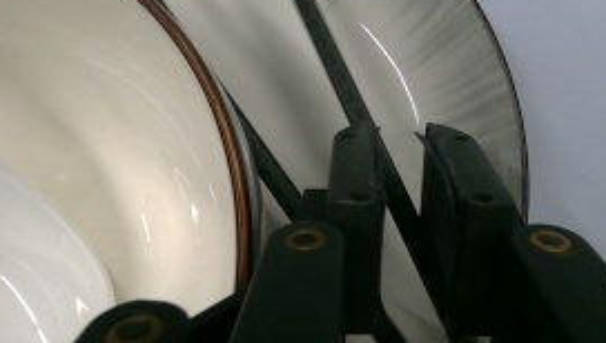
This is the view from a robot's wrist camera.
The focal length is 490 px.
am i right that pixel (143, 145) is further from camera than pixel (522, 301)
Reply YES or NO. YES.
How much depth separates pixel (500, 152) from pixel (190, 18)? 1.3 in.
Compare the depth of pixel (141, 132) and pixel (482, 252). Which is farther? Pixel (141, 132).
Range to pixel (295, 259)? 2.7 in.
